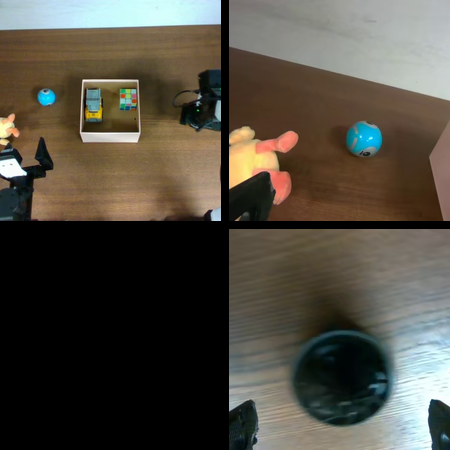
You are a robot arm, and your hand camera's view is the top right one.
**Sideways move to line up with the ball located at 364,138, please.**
0.8 cm to the left.

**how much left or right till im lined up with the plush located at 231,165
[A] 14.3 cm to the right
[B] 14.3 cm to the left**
[B] 14.3 cm to the left

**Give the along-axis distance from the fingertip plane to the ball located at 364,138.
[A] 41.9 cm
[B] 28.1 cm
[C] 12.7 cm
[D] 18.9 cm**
[D] 18.9 cm

